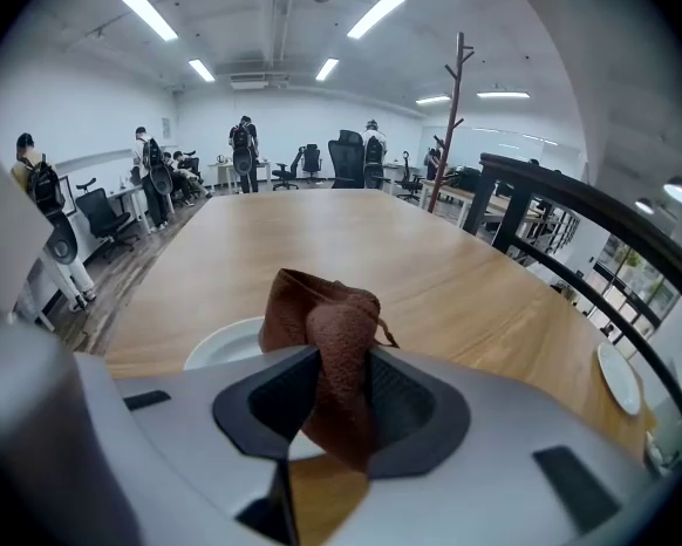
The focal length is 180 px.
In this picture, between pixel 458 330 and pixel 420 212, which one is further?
pixel 420 212

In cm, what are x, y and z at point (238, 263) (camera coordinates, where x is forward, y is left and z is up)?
(27.7, 17.5, 1.6)

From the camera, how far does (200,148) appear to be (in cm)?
321.3

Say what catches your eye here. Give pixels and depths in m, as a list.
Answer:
- cloth (326, 342): 0.104 m
- plate (222, 345): 0.150 m

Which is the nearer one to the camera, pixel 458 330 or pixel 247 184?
pixel 458 330

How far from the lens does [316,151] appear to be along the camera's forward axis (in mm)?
4182

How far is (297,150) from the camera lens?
13.536ft

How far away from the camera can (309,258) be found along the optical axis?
0.303 meters

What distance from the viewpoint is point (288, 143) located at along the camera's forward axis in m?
3.966

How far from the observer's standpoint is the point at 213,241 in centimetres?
32.8

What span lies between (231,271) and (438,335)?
31.1 centimetres

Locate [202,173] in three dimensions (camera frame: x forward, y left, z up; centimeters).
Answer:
(352.4, 365.7, 256.0)

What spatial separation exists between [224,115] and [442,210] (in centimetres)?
596.9

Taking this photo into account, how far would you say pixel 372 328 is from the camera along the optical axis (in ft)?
0.353

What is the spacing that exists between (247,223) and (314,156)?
4910 millimetres

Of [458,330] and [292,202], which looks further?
[292,202]

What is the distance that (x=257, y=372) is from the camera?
69 mm

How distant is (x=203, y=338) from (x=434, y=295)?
1.010ft
